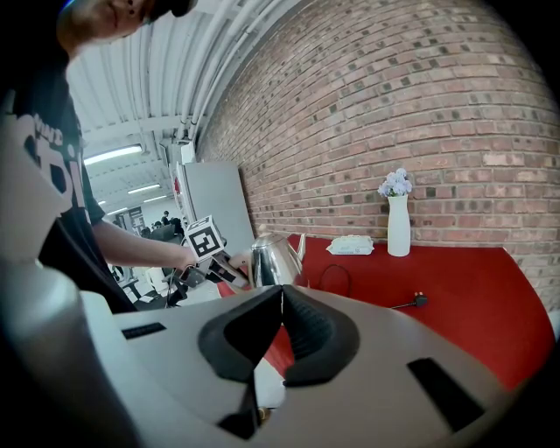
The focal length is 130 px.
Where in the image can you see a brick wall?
(420, 104)

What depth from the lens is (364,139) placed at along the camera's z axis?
486mm

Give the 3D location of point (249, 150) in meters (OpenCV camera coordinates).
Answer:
(-0.300, -0.658, 1.117)

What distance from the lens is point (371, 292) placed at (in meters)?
0.317

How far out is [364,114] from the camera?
0.439m

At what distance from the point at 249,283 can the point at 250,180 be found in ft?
3.598

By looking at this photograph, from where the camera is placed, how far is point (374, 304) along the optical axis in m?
0.275

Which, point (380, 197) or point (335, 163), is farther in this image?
point (335, 163)

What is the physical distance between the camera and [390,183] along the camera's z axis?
15.51 inches

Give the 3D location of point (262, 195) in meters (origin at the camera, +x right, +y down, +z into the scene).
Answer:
(-0.182, -0.231, 1.166)

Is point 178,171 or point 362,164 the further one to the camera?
point 178,171

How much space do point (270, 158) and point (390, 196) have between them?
0.830 metres

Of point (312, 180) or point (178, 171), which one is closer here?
point (312, 180)

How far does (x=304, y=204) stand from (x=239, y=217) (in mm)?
700

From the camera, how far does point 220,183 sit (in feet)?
3.709

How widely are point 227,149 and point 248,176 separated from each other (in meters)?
0.572

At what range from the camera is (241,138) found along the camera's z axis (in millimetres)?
1171

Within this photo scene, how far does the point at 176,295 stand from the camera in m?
0.870
